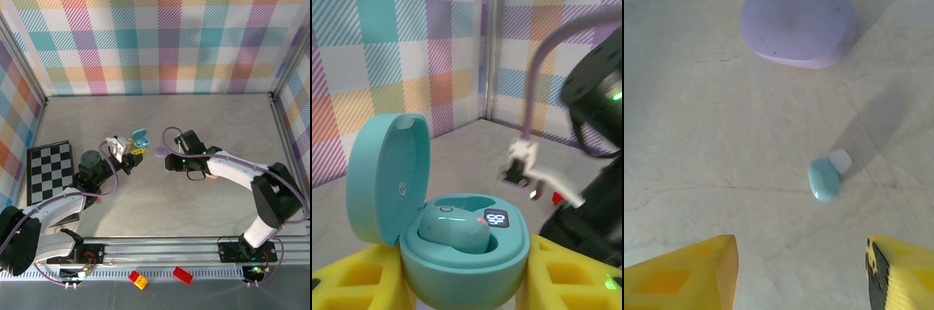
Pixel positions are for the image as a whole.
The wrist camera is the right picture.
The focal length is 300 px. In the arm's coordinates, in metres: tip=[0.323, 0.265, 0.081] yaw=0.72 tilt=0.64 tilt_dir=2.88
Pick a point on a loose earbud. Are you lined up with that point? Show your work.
Loose earbud: at (824, 179)
Spot straight below the gripper: (851, 212)
Offset right in the picture ~ -0.010 m
Offset up in the picture ~ 0.018 m
Picture right, in the arm's axes = (cos(yaw), sin(yaw)) = (cos(0.72), sin(0.72)) = (0.752, 0.659)
Picture up, in the arm's axes = (-sin(yaw), cos(yaw)) = (-0.659, 0.752)
Move = offset right * picture right + offset up * picture up = -0.010 * (0.752, 0.659) + 0.018 * (-0.659, 0.752) = (-0.019, 0.007) m
Target = tip + move = (0.323, 0.265) + (-0.019, 0.007) = (0.304, 0.272) m
Length of the move = sqrt((-0.019)**2 + 0.007**2) = 0.02025 m
Lined up (within 0.02 m)? 0.02025 >= 0.02, so no
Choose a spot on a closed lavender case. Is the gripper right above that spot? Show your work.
Closed lavender case: at (799, 22)
Spot straight below the gripper: (851, 212)
Offset right in the picture ~ -0.015 m
Offset up in the picture ~ 0.092 m
Picture right, in the arm's axes = (cos(yaw), sin(yaw)) = (cos(0.72), sin(0.72)) = (0.752, 0.659)
Picture up, in the arm's axes = (-sin(yaw), cos(yaw)) = (-0.659, 0.752)
Move = offset right * picture right + offset up * picture up = -0.015 * (0.752, 0.659) + 0.092 * (-0.659, 0.752) = (-0.072, 0.059) m
Target = tip + move = (0.323, 0.265) + (-0.072, 0.059) = (0.251, 0.324) m
Length of the move = sqrt((-0.072)**2 + 0.059**2) = 0.093 m
Lined up (within 0.02 m)? 0.093 >= 0.02, so no
